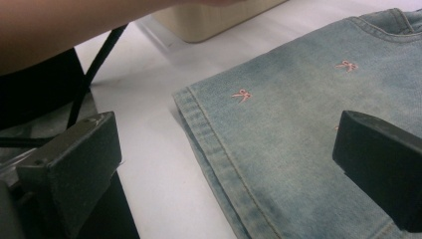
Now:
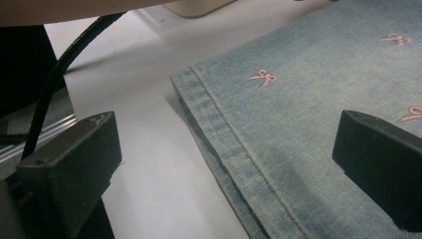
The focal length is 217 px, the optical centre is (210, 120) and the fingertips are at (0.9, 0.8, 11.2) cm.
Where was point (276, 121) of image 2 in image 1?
[247, 129]
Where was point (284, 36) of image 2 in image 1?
[261, 62]
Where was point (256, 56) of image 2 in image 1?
[238, 78]
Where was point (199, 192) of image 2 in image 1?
[189, 178]
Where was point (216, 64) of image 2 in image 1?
[207, 84]
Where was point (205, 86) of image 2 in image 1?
[197, 101]
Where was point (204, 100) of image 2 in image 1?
[196, 112]
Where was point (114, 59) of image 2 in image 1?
[131, 78]
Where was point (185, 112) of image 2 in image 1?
[183, 121]
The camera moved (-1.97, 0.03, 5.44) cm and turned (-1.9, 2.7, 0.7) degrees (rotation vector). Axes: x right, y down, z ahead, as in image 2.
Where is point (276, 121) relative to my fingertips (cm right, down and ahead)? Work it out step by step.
Match in image 1: (247, 129)
Lens distortion: small
Without the rotation = (247, 129) rotated by (1.9, -2.7, -0.7) degrees = (237, 121)
Shift in x = 237 - 276 = -39 px
Pixels from centre = 237 - 210 = 27 px
Depth = (focal length * move right - pixels from centre * move ahead) / shift = (217 * (-1.97) - 27 * 5.44) / (-39) = (-427.49 - 146.88) / (-39) = -574.37 / (-39) = 14.7 cm
Right of the camera = (x - centre x) * depth / focal length = (276 - 210) * 14.7 / 217 = 4.5 cm
Down from the camera = (y - centre y) * depth / focal length = (121 - 120) * 14.7 / 217 = 0.1 cm
Offset = (right, down, depth) - fingertips = (4.5, 0.1, 14.7) - (0.9, 0.8, 11.2) = (3.6, -0.7, 3.5) cm
Would closing now pinch that exact spot? no
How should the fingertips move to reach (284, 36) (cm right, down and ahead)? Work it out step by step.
Match in image 1: (261, 62)
Lens distortion: small
Without the rotation = (261, 62) rotated by (1.9, -2.7, -0.7) degrees = (250, 54)
Shift in x = 250 - 284 = -34 px
Pixels from centre = 250 - 210 = 40 px
Depth = (focal length * move right - pixels from centre * move ahead) / shift = (217 * (-1.97) - 40 * 5.44) / (-34) = (-427.49 - 217.6) / (-34) = -645.09 / (-34) = 19.0 cm
Right of the camera = (x - centre x) * depth / focal length = (284 - 210) * 19.0 / 217 = 6.5 cm
Down from the camera = (y - centre y) * depth / focal length = (36 - 120) * 19.0 / 217 = -7.4 cm
Offset = (right, down, depth) - fingertips = (6.5, -7.4, 19.0) - (0.9, 0.8, 11.2) = (5.6, -8.2, 7.8) cm
Would closing now pinch that exact spot? no
